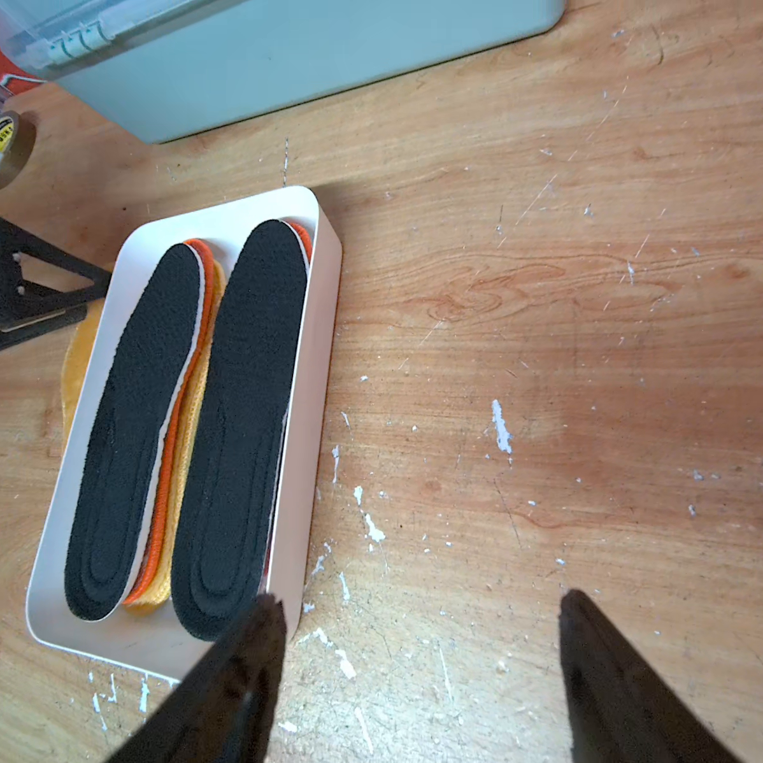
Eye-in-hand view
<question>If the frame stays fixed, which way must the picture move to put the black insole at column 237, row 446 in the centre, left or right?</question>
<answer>right</answer>
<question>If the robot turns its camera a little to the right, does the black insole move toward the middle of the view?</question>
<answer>no</answer>
